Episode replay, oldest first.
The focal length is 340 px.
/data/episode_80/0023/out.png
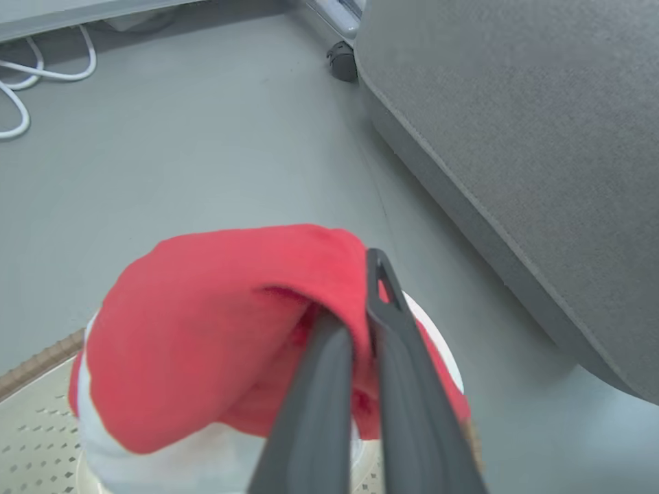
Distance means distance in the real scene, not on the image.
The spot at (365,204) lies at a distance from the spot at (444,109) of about 18.3 cm.
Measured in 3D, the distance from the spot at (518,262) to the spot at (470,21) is 23.6 cm.
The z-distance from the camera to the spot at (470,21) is 26.3 cm.
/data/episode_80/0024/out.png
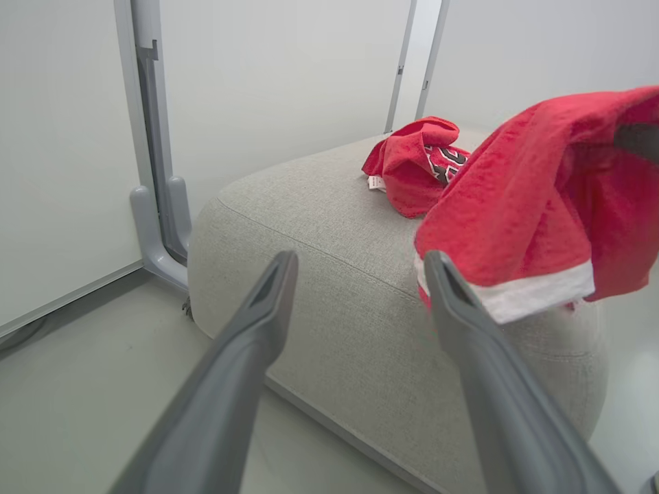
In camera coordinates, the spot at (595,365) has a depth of 28.9 cm.
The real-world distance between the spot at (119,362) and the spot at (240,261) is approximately 37.5 cm.
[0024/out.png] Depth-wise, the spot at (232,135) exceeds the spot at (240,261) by 38.4 cm.
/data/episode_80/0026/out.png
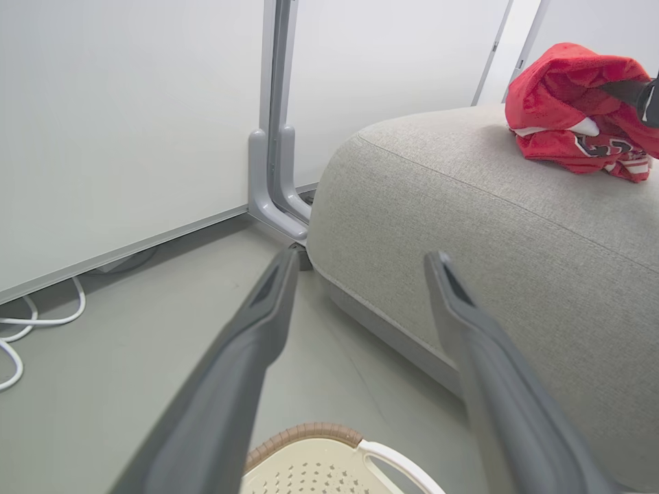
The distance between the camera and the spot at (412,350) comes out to 46.8 cm.
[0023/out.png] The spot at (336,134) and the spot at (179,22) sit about 32.0 cm from each other.
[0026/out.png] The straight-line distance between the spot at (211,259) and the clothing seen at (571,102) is 64.9 cm.
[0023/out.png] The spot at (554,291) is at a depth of 31.1 cm.
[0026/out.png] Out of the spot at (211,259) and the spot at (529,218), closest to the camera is the spot at (529,218).
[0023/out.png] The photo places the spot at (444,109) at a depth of 32.3 cm.
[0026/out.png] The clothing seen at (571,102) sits 31.1 cm from the camera.
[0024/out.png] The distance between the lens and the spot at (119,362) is 63.7 cm.
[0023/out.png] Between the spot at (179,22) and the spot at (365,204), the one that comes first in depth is the spot at (365,204).
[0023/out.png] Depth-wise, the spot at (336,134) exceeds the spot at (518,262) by 18.1 cm.
